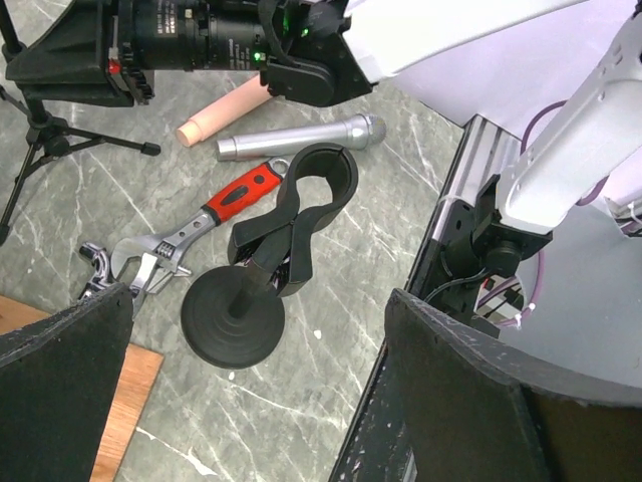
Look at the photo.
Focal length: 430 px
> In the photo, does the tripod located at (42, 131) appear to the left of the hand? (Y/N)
Y.
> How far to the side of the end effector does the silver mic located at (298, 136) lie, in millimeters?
Should be 31 millimeters right.
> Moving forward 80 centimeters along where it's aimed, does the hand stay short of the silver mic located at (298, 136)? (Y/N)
N.
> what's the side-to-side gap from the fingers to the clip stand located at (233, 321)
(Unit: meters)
Approximately 0.039 meters left.
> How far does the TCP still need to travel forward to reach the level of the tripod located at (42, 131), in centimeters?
Looks like 26.8 centimeters.
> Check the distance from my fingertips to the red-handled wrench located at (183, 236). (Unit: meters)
Estimated at 0.341 meters.
